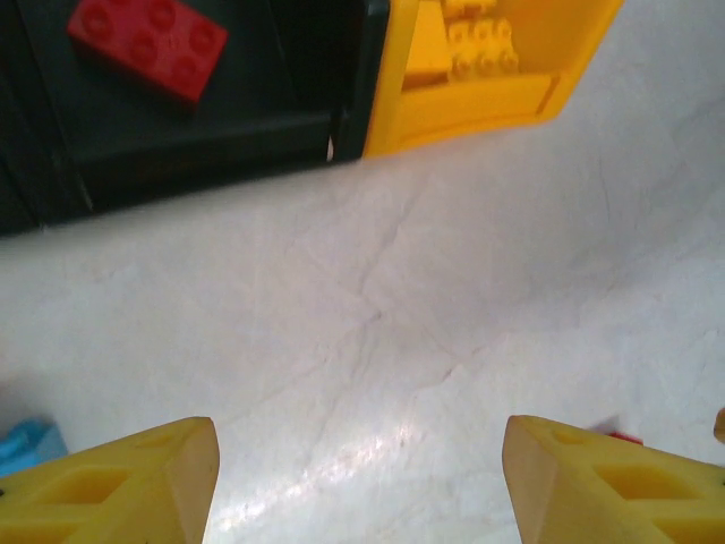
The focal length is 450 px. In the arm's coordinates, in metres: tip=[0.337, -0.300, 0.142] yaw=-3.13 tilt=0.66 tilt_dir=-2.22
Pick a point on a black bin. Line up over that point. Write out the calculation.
Black bin: at (205, 141)
Going straight down, the gripper lands at: (244, 364)
Gap right in the image ≈ -0.023 m
Gap up in the image ≈ 0.084 m
Image right, in the arm's axes = (cos(yaw), sin(yaw)) = (cos(-3.13), sin(-3.13)) = (-1.000, -0.012)
Image up, in the arm's axes = (-sin(yaw), cos(yaw)) = (0.012, -1.000)
Move = gap right * image right + gap up * image up = -0.023 * (-1.000, -0.012) + 0.084 * (0.012, -1.000) = (0.024, -0.084) m
Target = tip + move = (0.337, -0.300) + (0.024, -0.084) = (0.361, -0.384) m
Length of the move = sqrt(0.024^2 + (-0.084)^2) = 0.087 m
Lined up before the move (within 0.02 m)? 0.087 >= 0.02, so no
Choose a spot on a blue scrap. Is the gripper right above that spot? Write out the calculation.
Blue scrap: at (28, 443)
Going straight down, the gripper lands at: (244, 364)
Gap right in the image ≈ -0.077 m
Gap up in the image ≈ -0.018 m
Image right, in the arm's axes = (cos(yaw), sin(yaw)) = (cos(-3.13), sin(-3.13)) = (-1.000, -0.012)
Image up, in the arm's axes = (-sin(yaw), cos(yaw)) = (0.012, -1.000)
Move = gap right * image right + gap up * image up = -0.077 * (-1.000, -0.012) + (-0.018) * (0.012, -1.000) = (0.077, 0.019) m
Target = tip + move = (0.337, -0.300) + (0.077, 0.019) = (0.414, -0.281) m
Length of the move = sqrt(0.077^2 + 0.019^2) = 0.079 m
Lined up (within 0.02 m)? 0.079 >= 0.02, so no
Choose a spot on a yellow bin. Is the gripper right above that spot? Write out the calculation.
Yellow bin: at (499, 108)
Going straight down, the gripper lands at: (244, 364)
Gap right in the image ≈ 0.110 m
Gap up in the image ≈ 0.120 m
Image right, in the arm's axes = (cos(yaw), sin(yaw)) = (cos(-3.13), sin(-3.13)) = (-1.000, -0.012)
Image up, in the arm's axes = (-sin(yaw), cos(yaw)) = (0.012, -1.000)
Move = gap right * image right + gap up * image up = 0.110 * (-1.000, -0.012) + 0.120 * (0.012, -1.000) = (-0.109, -0.121) m
Target = tip + move = (0.337, -0.300) + (-0.109, -0.121) = (0.228, -0.421) m
Length of the move = sqrt((-0.109)^2 + (-0.121)^2) = 0.163 m
Lined up (within 0.02 m)? 0.163 >= 0.02, so no
